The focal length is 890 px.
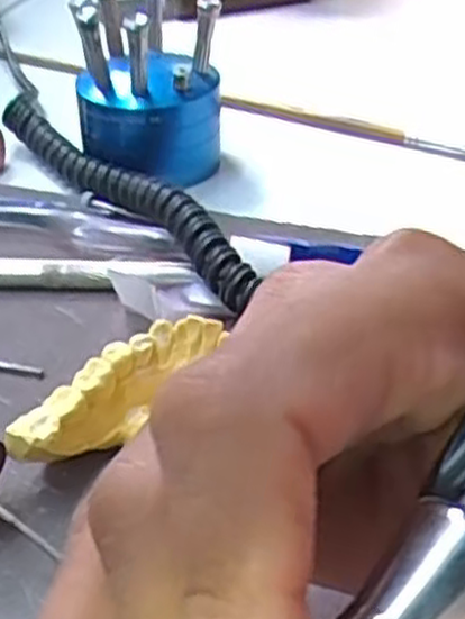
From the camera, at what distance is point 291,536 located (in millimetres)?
99

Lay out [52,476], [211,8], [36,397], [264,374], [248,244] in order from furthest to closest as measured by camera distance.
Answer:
1. [211,8]
2. [248,244]
3. [36,397]
4. [52,476]
5. [264,374]

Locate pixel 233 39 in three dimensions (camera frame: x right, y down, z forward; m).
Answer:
(0.000, -0.168, 0.574)

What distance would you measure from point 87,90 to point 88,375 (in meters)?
0.164

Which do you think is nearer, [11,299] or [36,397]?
[36,397]

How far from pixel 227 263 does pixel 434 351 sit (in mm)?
171

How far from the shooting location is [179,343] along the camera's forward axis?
24.3 centimetres

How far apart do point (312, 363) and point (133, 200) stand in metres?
0.230

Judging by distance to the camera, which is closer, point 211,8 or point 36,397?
point 36,397

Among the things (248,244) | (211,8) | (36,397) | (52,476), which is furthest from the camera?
(211,8)

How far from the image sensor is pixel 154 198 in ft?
1.034

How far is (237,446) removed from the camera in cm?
10.0

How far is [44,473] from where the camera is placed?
0.754 ft

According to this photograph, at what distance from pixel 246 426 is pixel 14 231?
0.250 metres

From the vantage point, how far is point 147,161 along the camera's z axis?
36.1 centimetres

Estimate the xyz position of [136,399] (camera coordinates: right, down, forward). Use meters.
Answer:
(-0.026, 0.024, 0.239)

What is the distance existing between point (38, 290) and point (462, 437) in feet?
0.680

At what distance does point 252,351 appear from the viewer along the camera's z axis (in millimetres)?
106

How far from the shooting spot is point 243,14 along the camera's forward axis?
55.0cm

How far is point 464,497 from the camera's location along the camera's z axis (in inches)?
4.39

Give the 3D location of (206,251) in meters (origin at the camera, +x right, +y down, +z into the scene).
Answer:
(-0.009, -0.019, 0.289)

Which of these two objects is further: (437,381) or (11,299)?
(11,299)
